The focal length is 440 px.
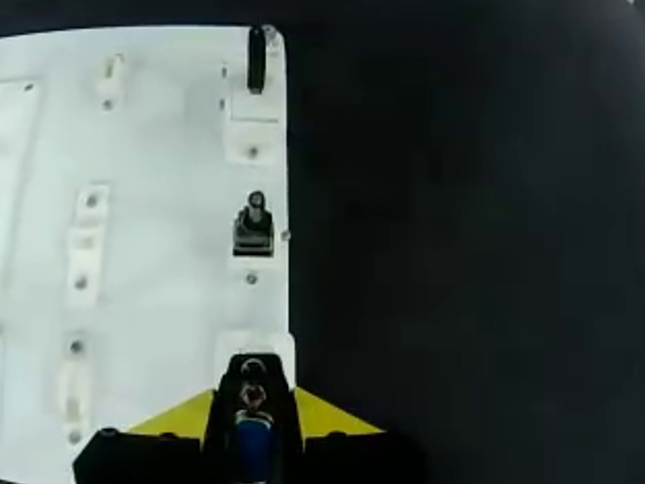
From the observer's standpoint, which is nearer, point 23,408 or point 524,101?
point 23,408

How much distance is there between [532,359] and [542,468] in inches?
2.63

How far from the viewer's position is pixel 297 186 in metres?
0.219

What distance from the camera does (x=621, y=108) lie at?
308mm

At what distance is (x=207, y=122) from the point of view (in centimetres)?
21.1

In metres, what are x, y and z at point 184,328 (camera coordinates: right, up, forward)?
(-0.060, -0.038, 0.183)

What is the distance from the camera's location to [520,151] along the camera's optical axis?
26.0 cm

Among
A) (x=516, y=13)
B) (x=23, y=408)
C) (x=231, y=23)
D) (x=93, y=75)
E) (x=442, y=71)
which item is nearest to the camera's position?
(x=23, y=408)

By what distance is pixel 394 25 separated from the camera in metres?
0.269

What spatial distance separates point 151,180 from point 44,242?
6.2 cm

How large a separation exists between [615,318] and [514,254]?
0.098m

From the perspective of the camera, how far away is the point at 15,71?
198 mm

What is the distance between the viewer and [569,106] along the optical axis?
28.7cm

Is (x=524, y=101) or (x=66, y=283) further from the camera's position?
(x=524, y=101)

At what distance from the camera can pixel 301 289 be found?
20.4 cm

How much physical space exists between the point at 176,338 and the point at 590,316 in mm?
243

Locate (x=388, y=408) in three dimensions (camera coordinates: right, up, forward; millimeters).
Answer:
(33, -80, 197)

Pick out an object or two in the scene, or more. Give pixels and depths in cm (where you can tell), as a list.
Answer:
- white socket (235, 344)
- small black USB connector (250, 427): 9.0 cm
